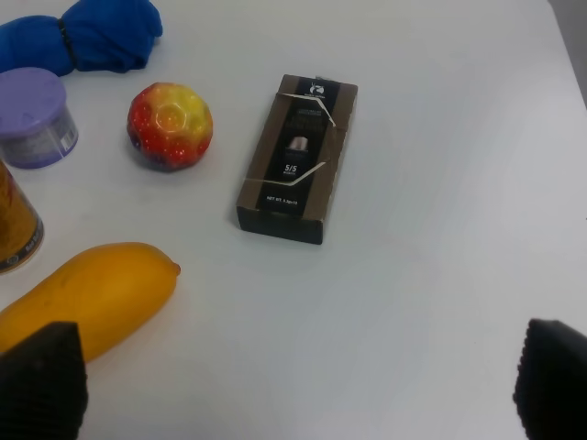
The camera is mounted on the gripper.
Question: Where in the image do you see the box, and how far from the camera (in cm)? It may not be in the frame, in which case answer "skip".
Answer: (295,158), 45.4cm

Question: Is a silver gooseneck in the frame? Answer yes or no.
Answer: no

